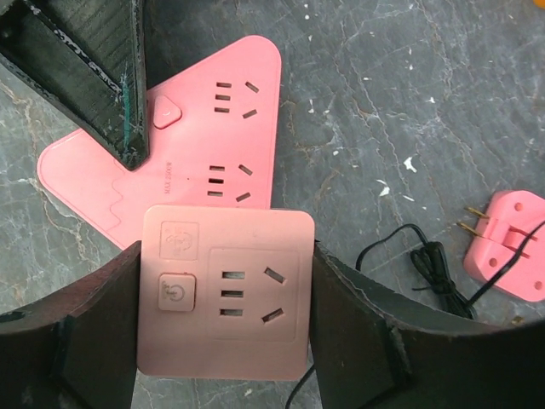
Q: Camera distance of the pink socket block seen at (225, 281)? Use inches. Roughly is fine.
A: 5 in
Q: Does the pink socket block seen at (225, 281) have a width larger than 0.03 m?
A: yes
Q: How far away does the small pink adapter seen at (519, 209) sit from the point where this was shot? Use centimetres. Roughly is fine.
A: 24 cm
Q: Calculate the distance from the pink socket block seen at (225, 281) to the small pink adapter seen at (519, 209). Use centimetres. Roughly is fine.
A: 22 cm
